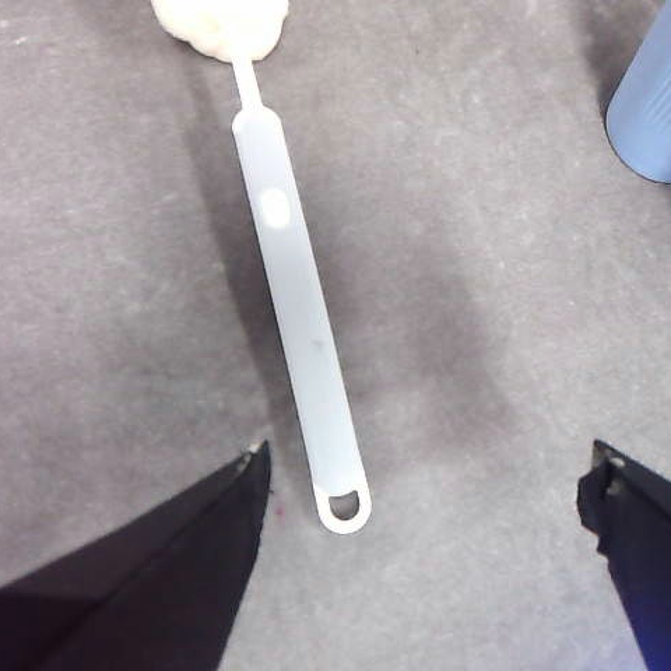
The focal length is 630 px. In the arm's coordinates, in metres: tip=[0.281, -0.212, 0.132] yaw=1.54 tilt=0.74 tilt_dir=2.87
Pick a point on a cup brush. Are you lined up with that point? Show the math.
Cup brush: at (297, 313)
Where the gripper would land if lowered straight down: (364, 529)
Gap right in the picture ≈ -0.029 m
Gap up in the picture ≈ 0.076 m
Picture right, in the arm's axes = (cos(yaw), sin(yaw)) = (cos(1.54), sin(1.54)) = (0.031, 1.000)
Picture up, in the arm's axes = (-sin(yaw), cos(yaw)) = (-1.000, 0.031)
Move = gap right × picture right + gap up × picture up = -0.029 × (0.031, 1.000) + 0.076 × (-1.000, 0.031) = (-0.077, -0.027) m
Goal = tip + move = (0.281, -0.212) + (-0.077, -0.027) = (0.204, -0.239) m
Distance to move = √((-0.077)² + (-0.027)²) = 0.082 m
Lined up (within 0.02 m)? 0.082 ≥ 0.02, so no
